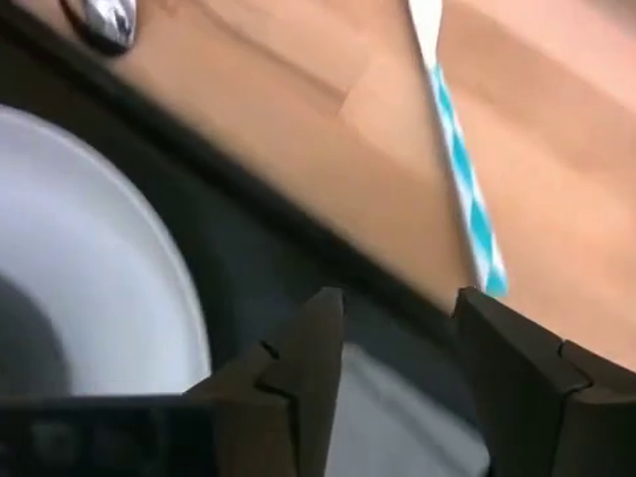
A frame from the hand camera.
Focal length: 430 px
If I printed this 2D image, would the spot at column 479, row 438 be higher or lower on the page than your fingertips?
Lower
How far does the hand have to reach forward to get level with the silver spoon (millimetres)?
148 mm
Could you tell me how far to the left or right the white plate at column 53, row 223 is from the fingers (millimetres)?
Left by 175 mm
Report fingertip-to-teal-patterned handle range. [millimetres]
119 mm
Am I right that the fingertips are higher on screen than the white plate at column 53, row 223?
No
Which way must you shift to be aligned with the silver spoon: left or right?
Left
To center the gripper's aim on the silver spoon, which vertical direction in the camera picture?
Up
